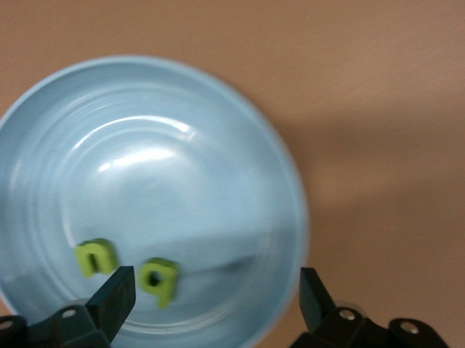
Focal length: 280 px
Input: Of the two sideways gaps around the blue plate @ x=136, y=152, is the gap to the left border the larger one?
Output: No.
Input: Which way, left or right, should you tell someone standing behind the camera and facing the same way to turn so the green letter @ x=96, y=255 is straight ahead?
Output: Left.
